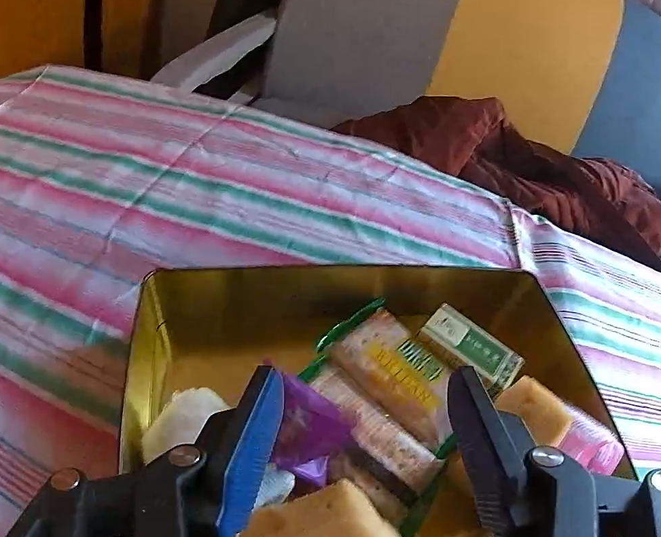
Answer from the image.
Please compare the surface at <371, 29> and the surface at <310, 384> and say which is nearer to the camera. Of the surface at <371, 29> and the surface at <310, 384>, the camera is closer to the surface at <310, 384>.
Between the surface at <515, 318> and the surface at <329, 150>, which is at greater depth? Given the surface at <515, 318> and the surface at <329, 150>, the farther one from the lens is the surface at <329, 150>.
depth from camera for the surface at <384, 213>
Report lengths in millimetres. The distance between the lens and the surface at <384, 213> is 388 mm.
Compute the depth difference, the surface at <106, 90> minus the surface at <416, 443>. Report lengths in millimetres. The depth of the surface at <106, 90> minus the depth of the surface at <416, 443> comes out to 243 mm.
